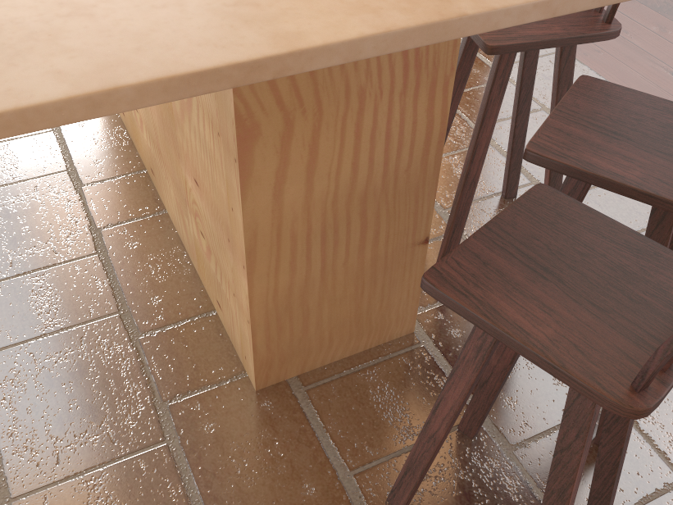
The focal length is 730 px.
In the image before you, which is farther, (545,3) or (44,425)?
(44,425)

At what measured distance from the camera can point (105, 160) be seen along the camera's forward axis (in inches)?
114

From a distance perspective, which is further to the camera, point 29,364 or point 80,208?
point 80,208

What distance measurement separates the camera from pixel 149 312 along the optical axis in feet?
7.63

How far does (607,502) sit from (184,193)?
1.46 meters

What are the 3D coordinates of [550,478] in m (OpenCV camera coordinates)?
(0.41, 0.43, 1.40)

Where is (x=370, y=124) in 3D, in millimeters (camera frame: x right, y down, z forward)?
(78, -292, 1655)

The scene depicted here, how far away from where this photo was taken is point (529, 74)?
237cm

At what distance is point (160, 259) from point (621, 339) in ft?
5.58

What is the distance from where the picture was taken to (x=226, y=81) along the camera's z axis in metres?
1.01

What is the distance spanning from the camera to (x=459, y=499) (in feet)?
6.21

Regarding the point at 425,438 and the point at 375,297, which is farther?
the point at 375,297

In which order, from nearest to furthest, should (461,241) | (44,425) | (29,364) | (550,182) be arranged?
(44,425) → (29,364) → (550,182) → (461,241)

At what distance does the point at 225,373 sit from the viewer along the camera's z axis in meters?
2.16

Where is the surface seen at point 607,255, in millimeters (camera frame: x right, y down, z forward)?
(495, 5, 1329)

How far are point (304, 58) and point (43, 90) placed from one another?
36cm

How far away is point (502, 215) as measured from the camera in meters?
1.40

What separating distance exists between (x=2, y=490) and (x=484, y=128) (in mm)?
1660

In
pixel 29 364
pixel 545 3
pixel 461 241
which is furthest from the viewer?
pixel 461 241

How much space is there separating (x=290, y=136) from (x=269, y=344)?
67 cm

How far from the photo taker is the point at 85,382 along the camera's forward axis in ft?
6.96

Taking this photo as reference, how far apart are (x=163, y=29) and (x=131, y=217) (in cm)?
168

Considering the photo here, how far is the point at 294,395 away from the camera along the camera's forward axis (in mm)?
2112
